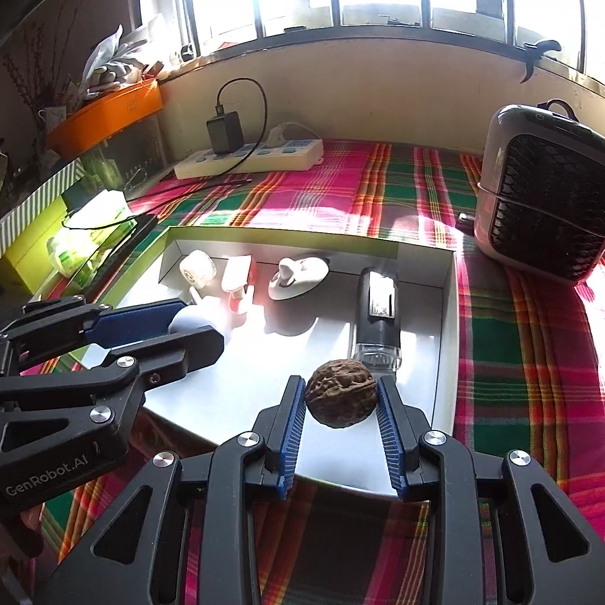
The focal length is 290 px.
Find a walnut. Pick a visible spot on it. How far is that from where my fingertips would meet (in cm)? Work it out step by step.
Where the fingertips would meet: pixel (340, 390), depth: about 12.9 cm
Walnut: pixel (340, 389), depth: about 10.7 cm
Forward = object depth - fingertip depth = 10.7 - 12.9 = -2.2 cm
Right of the fingertips: about 0.0 cm
Down from the fingertips: about -0.7 cm
Distance = sqrt(forward^2 + right^2 + down^2) = sqrt((-2.2)^2 + 0.0^2 + (-0.7)^2) = 2.3 cm
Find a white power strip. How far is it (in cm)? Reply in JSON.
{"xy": [305, 154], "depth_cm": 34.0}
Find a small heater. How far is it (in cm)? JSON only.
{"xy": [553, 185], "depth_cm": 14.0}
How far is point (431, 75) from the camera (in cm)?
31.5
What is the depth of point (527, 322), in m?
0.174
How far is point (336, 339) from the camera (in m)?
0.175
